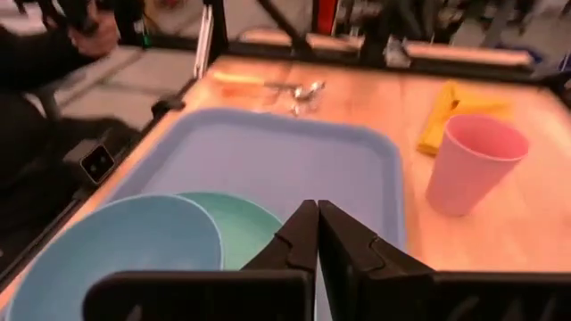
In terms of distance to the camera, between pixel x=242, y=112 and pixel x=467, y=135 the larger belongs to pixel x=242, y=112.
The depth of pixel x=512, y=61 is 0.60 meters.
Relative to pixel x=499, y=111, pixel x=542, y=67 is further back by 0.08 meters.
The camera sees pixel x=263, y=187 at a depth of 0.38 meters.
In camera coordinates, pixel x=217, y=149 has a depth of 0.43 meters.
